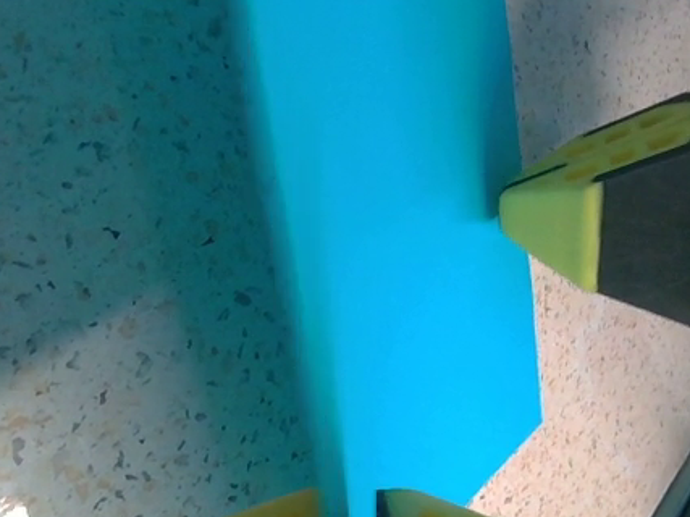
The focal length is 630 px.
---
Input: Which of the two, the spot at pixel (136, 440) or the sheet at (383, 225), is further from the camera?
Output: the sheet at (383, 225)
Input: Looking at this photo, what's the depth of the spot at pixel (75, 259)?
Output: 4.6 inches
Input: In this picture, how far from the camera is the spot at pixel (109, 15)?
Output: 4.6 inches
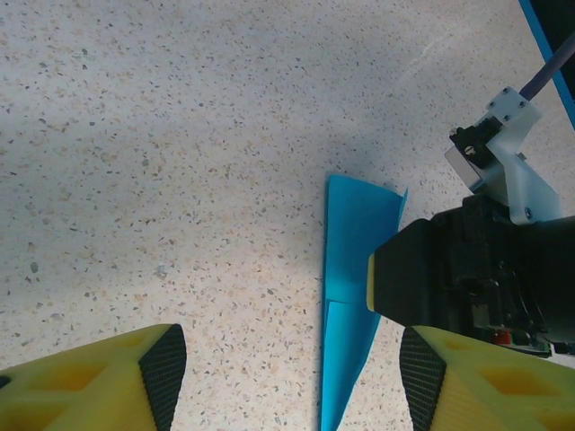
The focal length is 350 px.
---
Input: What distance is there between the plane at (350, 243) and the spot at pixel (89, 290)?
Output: 7.2 inches
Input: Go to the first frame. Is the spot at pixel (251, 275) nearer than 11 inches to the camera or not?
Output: yes
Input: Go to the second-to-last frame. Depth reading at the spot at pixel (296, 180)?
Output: 5.8 inches
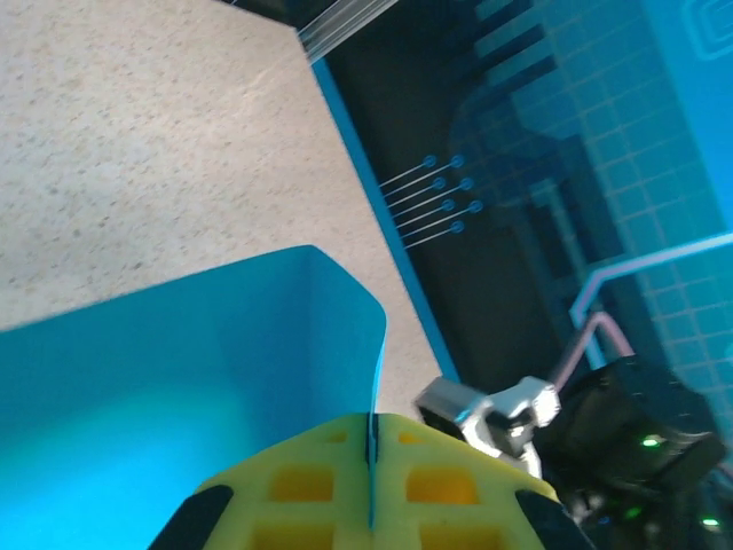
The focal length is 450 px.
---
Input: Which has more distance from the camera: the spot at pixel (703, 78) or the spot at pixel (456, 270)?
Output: the spot at pixel (456, 270)
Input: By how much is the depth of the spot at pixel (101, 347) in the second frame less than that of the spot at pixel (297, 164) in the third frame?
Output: 19.1 inches
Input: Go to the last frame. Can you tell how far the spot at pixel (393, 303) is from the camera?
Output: 25.4 inches
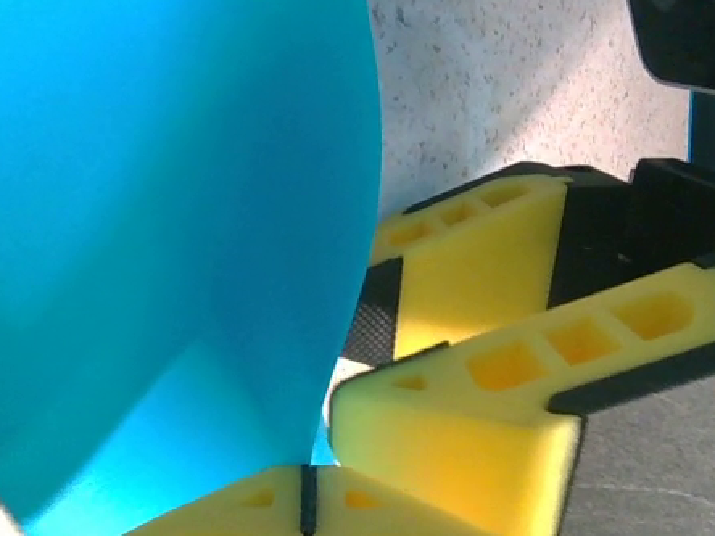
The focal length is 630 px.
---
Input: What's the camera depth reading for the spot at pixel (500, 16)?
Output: 8.2 inches
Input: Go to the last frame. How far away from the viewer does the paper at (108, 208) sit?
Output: 3.8 inches
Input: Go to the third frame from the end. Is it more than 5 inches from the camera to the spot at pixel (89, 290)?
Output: yes
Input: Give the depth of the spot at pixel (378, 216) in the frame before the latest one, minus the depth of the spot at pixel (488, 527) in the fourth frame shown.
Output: 24.4 inches
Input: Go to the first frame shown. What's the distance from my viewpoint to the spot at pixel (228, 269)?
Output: 5.5 inches
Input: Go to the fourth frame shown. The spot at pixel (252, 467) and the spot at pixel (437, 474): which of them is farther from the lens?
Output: the spot at pixel (252, 467)
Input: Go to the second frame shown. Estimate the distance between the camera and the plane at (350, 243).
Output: 11.0 inches
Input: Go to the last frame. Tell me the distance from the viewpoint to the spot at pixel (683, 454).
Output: 3.4 inches
